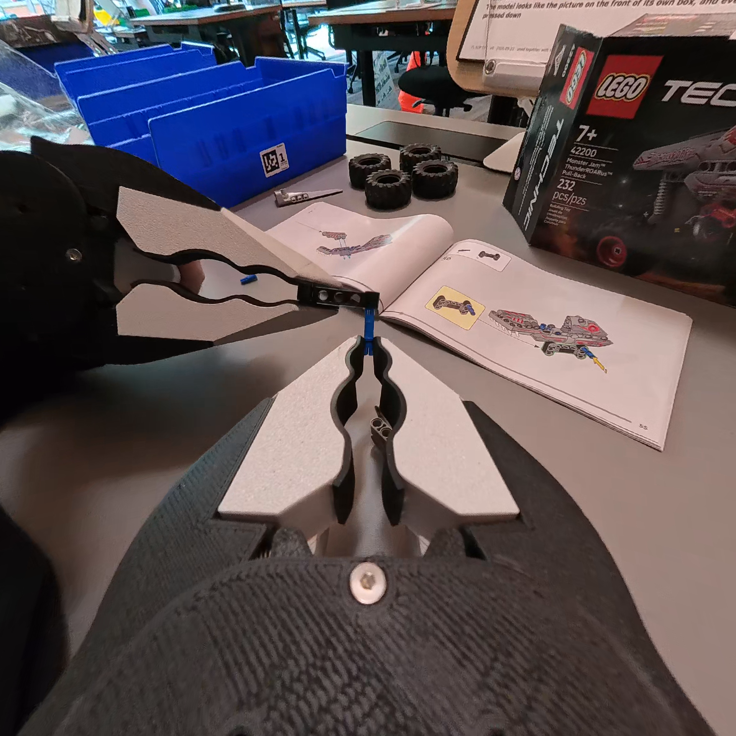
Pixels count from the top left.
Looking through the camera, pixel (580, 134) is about 227 mm away.
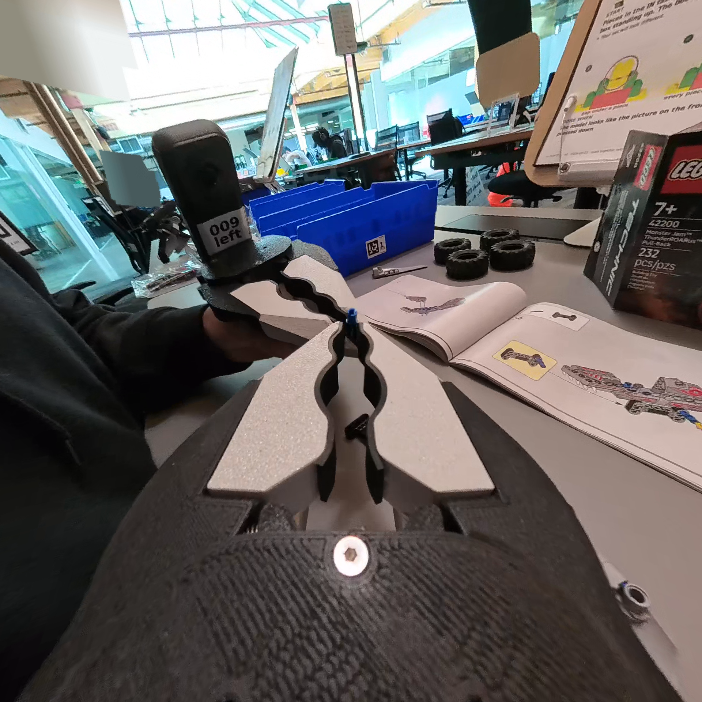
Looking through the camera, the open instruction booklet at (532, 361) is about 243 mm away.
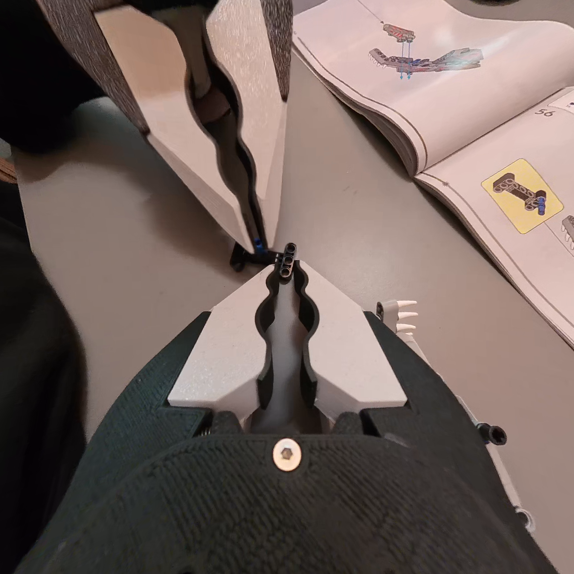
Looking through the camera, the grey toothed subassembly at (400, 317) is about 124 mm away.
